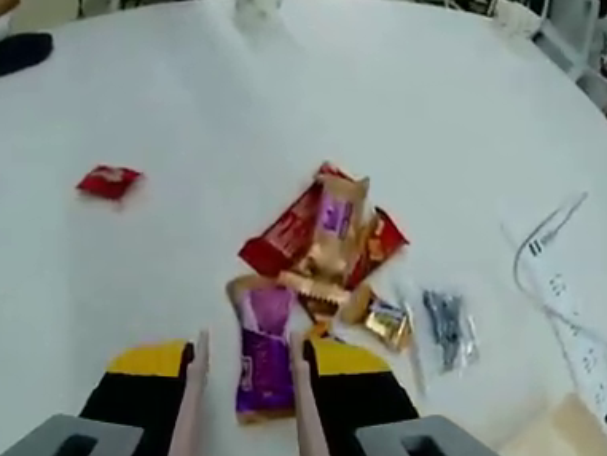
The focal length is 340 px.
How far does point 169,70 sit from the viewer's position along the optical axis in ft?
0.954

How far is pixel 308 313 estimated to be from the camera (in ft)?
0.636

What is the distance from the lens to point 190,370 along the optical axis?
3.30 inches

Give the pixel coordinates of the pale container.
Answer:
(563, 453)

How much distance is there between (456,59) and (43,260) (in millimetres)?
540

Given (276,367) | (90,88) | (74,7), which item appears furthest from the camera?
(74,7)

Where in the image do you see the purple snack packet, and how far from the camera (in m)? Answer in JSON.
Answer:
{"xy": [265, 365], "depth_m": 0.157}

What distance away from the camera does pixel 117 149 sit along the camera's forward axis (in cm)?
22.9

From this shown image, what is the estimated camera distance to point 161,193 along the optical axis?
21.7 centimetres

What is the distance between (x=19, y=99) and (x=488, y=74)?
61.5cm

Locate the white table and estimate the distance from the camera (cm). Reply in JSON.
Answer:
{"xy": [3, 300], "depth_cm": 15.0}

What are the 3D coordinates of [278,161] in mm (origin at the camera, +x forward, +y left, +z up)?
(250, 19, 50)

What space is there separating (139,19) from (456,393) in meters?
0.519

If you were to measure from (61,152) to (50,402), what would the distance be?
19.4 cm

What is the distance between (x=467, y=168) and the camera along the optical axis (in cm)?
28.9

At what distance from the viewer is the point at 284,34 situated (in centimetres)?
36.3

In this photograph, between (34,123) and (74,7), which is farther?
(74,7)

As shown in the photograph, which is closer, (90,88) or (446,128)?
(90,88)

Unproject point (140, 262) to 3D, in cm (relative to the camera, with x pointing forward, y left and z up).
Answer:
(18.9, 9.8, -2.3)

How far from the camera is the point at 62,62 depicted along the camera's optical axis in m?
0.278
